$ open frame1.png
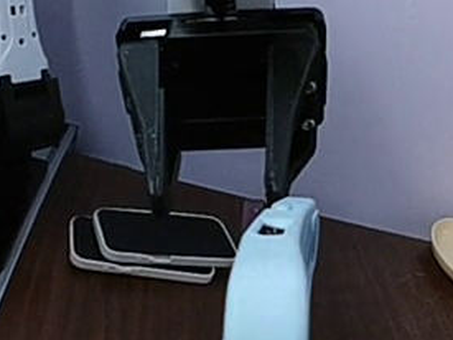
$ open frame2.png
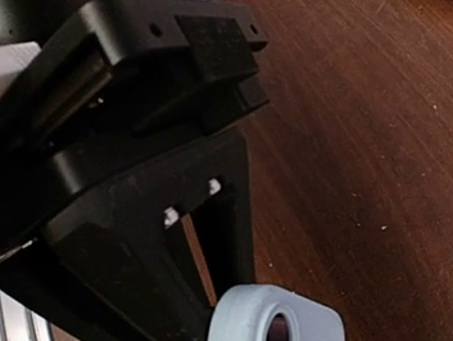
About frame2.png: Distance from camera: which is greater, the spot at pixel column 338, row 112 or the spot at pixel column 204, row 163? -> The spot at pixel column 338, row 112
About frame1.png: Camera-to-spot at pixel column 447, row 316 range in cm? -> About 64.8cm
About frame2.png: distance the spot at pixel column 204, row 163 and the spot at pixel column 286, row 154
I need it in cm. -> About 28.8cm
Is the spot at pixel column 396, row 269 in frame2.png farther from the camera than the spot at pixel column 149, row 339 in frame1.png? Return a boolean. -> False
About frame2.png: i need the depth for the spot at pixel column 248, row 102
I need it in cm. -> About 11.1cm
